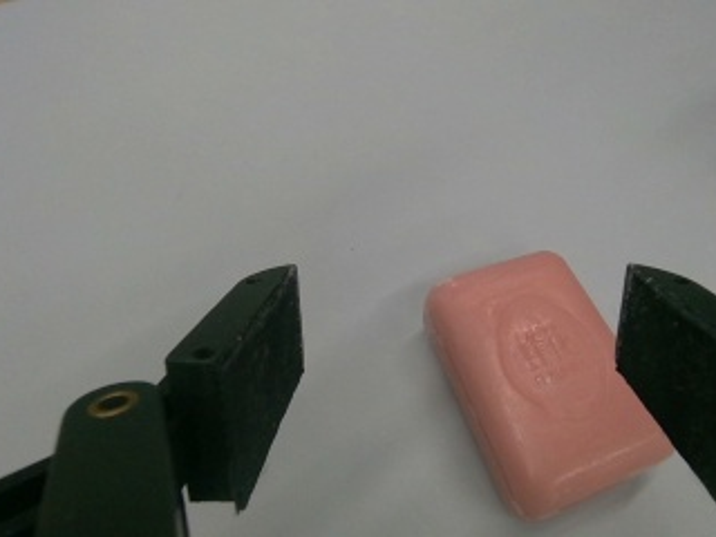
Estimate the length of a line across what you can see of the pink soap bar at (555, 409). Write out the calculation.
Physical span: about 7.4 cm
Edge pixels: (485, 269), (596, 491)
Apparent span = sqrt((596 - 485)^2 + (491 - 269)^2) = 248 px
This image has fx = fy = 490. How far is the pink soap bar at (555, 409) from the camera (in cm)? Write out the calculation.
Depth = focal length * physical span / apparent span = 490 * 7.4 / 248 = 14.6 cm
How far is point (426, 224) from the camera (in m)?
0.210
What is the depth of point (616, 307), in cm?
19.3
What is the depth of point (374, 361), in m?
0.173
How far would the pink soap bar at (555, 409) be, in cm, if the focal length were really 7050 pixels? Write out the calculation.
Depth = focal length * physical span / apparent span = 7050 * 7.4 / 248 = 210.4 cm
